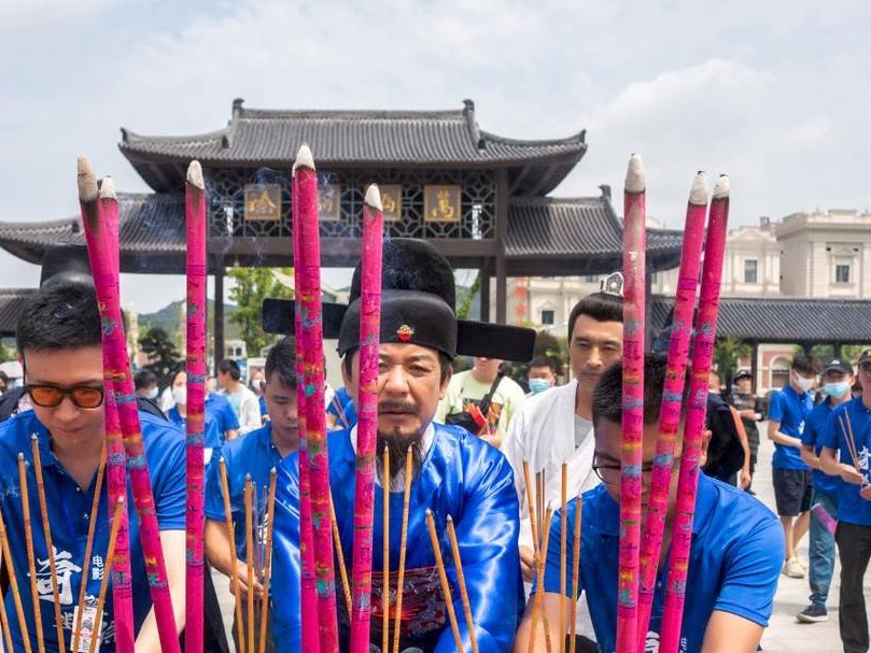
Which one is more in the foreground, the man wearing sunglasses near column 68, row 510 or the black official hat near column 412, row 311?
1. the man wearing sunglasses
2. the black official hat
2
How long is the black official hat near column 412, row 311 in actual size?
1. 1.99 m
2. 0.42 m
3. 0.91 m
2
